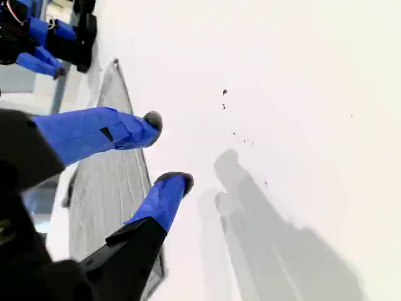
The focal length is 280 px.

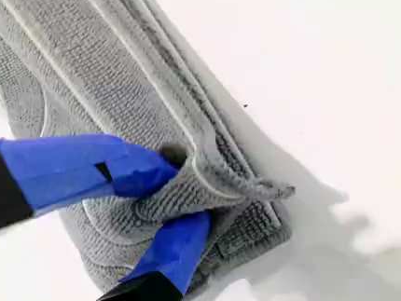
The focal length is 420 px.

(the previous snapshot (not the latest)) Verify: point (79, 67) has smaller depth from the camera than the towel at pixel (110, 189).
no
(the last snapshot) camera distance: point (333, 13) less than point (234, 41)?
yes
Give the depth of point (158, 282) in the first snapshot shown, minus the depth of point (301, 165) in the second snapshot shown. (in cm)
3.9 cm
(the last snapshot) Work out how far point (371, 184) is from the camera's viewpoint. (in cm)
about 15.0 cm
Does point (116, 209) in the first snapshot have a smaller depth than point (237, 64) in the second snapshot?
no
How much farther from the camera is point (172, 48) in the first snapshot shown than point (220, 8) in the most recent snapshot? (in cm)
7.8 cm
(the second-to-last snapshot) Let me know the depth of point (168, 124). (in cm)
about 22.8 cm
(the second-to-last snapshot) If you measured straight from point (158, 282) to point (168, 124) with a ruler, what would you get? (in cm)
about 11.8 cm
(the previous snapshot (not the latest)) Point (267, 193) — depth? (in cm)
about 12.9 cm
